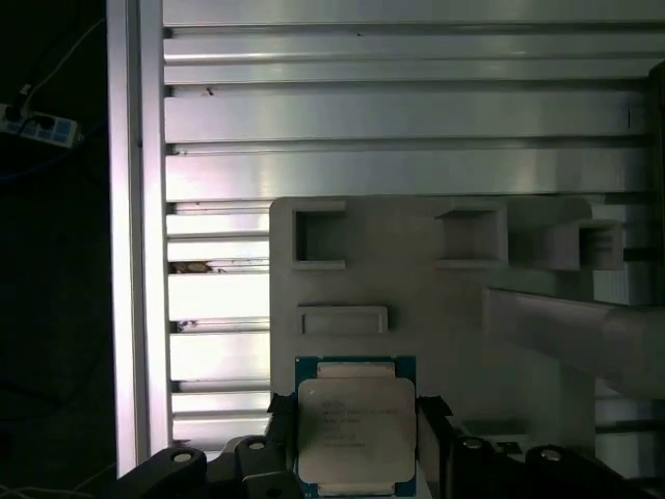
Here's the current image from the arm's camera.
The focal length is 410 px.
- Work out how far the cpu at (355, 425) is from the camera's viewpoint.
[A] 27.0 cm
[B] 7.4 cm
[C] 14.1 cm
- [C] 14.1 cm
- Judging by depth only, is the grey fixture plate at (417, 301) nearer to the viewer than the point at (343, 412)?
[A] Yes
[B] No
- [B] No
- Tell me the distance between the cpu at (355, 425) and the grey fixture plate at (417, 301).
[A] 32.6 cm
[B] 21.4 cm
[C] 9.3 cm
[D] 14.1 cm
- [D] 14.1 cm
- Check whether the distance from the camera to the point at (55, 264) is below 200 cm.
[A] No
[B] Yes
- [B] Yes
